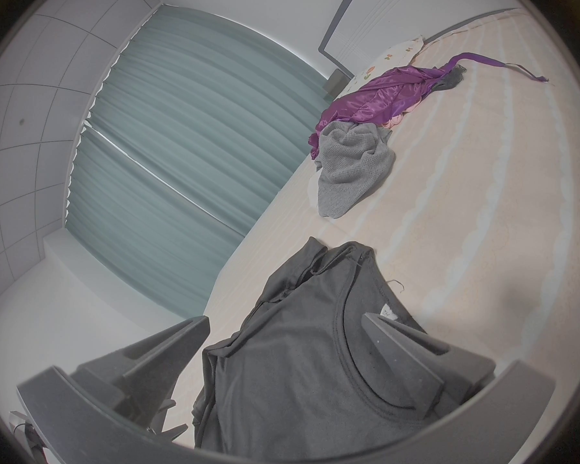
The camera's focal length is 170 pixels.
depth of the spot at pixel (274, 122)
131.4 centimeters
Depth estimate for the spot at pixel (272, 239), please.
58.8 centimeters
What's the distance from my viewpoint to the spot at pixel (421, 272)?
12.7 centimeters
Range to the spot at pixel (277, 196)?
112.8 centimeters
